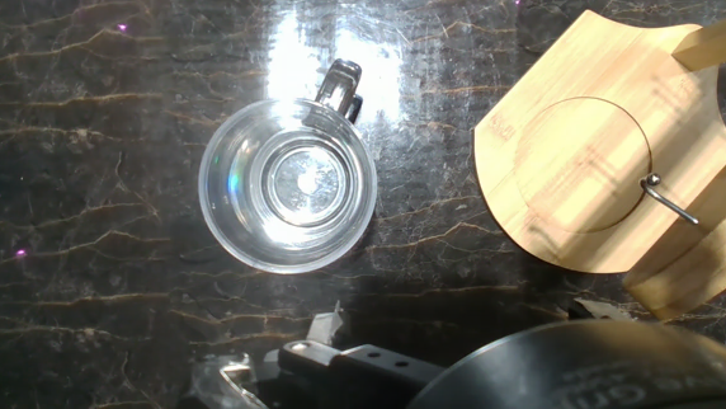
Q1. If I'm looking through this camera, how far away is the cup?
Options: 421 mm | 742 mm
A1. 421 mm

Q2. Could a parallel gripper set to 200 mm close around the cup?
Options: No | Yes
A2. Yes

